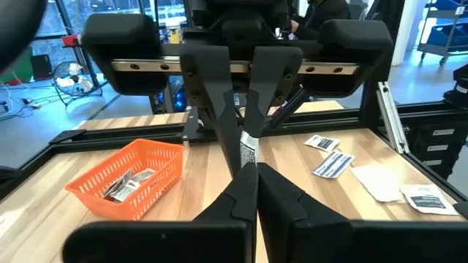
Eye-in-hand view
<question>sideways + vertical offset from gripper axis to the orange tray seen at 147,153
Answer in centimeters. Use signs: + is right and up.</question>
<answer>[-19, -14]</answer>
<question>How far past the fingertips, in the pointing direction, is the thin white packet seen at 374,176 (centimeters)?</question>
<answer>26</answer>
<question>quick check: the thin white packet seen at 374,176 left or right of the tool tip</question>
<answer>right</answer>
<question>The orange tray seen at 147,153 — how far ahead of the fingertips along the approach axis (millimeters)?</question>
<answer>330</answer>
